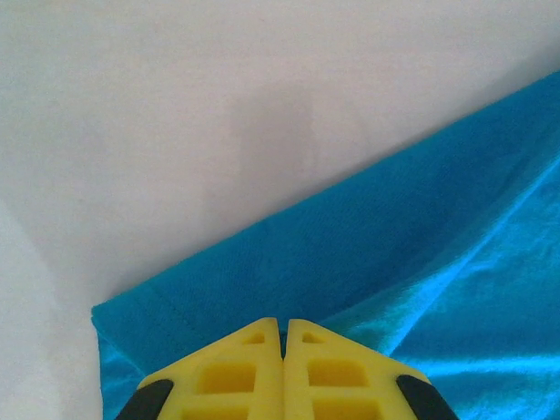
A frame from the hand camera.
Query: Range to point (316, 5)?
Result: The depth is 11.9 centimeters.
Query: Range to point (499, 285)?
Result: The depth is 14.4 centimeters.
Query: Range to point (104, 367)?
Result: The depth is 14.3 centimeters.
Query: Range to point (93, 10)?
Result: The depth is 11.7 centimeters.
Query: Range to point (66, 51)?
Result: The depth is 12.0 centimeters.
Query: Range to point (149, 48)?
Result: The depth is 12.0 centimeters.
